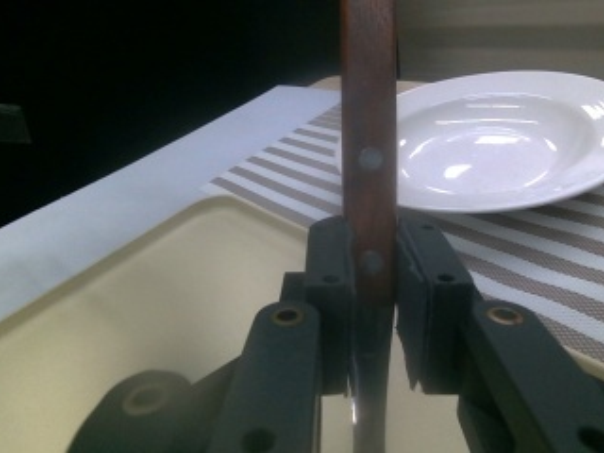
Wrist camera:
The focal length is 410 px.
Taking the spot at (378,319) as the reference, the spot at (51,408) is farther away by 5.8 inches.
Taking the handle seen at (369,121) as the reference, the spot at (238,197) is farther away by 11.4 inches.
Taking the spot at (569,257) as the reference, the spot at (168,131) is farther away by 22.5 inches.
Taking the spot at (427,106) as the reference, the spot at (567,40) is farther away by 32.1 inches.
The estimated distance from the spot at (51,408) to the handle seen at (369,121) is 9.7 inches.
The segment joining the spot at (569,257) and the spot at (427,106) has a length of 7.9 inches.
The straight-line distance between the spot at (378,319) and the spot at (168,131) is 30.4 inches.
